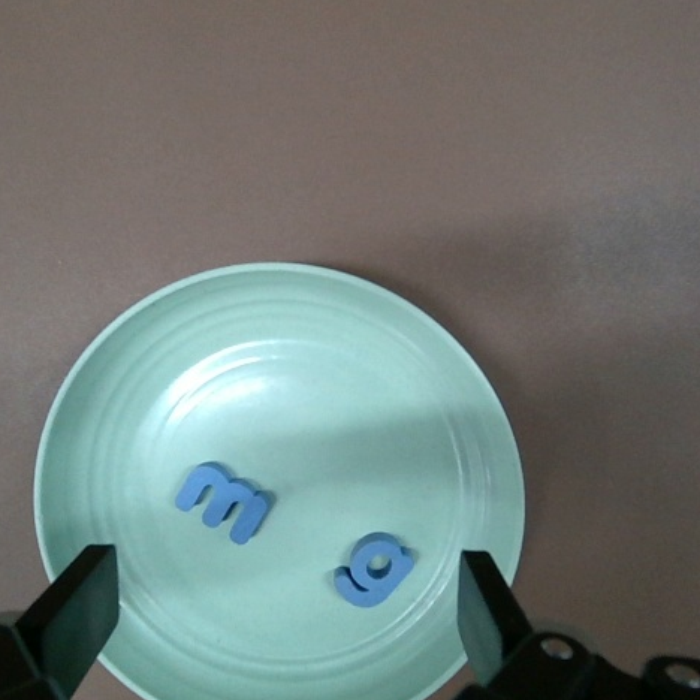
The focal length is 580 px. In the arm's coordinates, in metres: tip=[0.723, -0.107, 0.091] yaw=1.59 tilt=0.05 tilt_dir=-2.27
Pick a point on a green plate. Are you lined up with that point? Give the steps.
Green plate: pixel (292, 368)
Where the gripper would land: (311, 489)
Error right in the image ≈ -0.007 m
Error up in the image ≈ 0.053 m
Image right, in the arm's axes = (cos(yaw), sin(yaw)) = (cos(1.59), sin(1.59)) = (-0.019, 1.000)
Image up, in the arm's axes = (-sin(yaw), cos(yaw)) = (-1.000, -0.019)
Move = error right × image right + error up × image up = -0.007 × (-0.019, 1.000) + 0.053 × (-1.000, -0.019) = (-0.053, -0.008) m
Target = tip + move = (0.723, -0.107) + (-0.053, -0.008) = (0.670, -0.115) m
Distance to move = √((-0.053)² + (-0.008)²) = 0.054 m
Lined up (within 0.02 m)? 0.054 ≥ 0.02, so no
